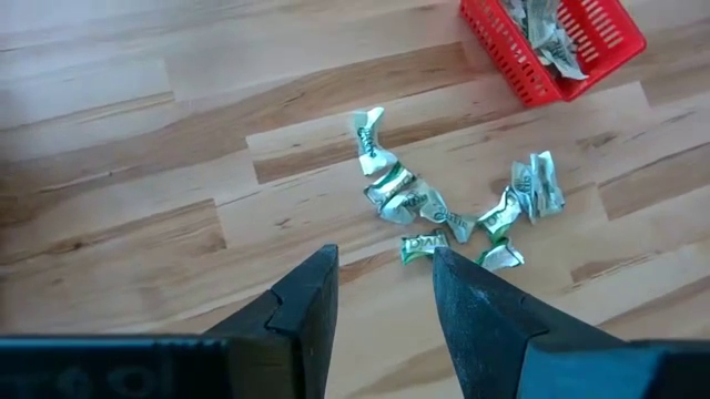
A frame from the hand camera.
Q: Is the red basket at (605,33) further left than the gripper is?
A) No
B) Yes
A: A)
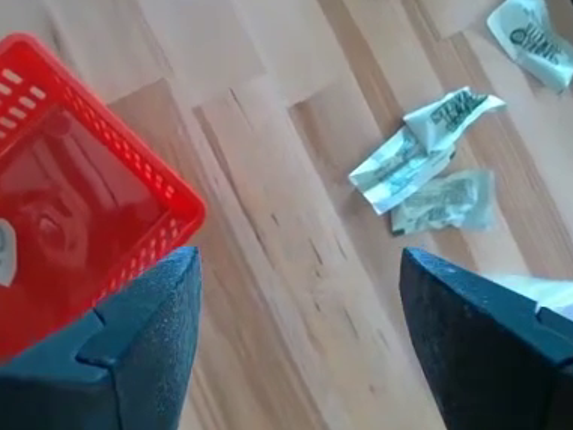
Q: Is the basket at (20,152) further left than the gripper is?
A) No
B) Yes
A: B)
